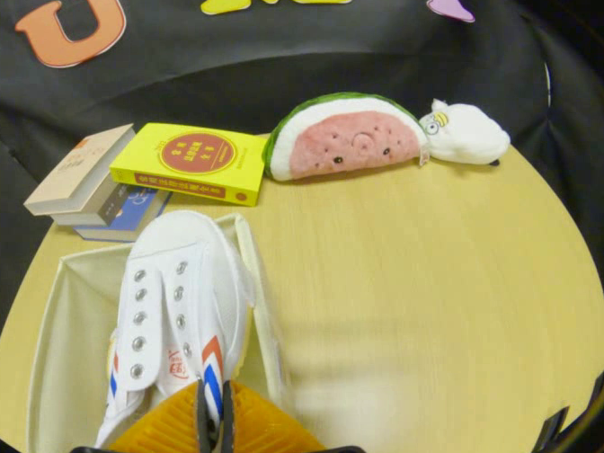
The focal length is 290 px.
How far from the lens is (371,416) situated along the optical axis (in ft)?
0.759

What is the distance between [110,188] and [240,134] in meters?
0.277

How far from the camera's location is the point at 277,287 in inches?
14.26

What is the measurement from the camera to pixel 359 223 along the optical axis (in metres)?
0.441

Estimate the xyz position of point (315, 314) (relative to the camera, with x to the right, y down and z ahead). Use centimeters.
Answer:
(2.0, 11.7, 33.0)

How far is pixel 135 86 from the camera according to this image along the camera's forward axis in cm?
57.7

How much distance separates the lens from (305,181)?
526 mm

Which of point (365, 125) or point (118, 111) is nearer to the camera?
point (365, 125)

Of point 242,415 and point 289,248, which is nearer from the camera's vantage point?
point 242,415

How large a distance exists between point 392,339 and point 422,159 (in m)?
0.397

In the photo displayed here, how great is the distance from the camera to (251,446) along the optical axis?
0.236 feet

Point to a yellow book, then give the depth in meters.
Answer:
[191, 161], 0.462 meters

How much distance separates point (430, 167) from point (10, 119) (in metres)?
1.170

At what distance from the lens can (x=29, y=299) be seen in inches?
13.66

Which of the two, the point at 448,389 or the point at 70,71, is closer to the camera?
the point at 448,389

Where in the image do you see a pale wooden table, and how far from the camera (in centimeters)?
(450, 302), 32.6 centimeters

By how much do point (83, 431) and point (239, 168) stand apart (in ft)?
1.553

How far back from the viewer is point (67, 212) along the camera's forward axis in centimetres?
39.3

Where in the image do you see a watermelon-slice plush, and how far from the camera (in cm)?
(344, 138), 45.1 cm

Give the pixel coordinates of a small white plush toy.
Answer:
(463, 133)

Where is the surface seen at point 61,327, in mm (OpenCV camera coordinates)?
(-201, 98, 169)
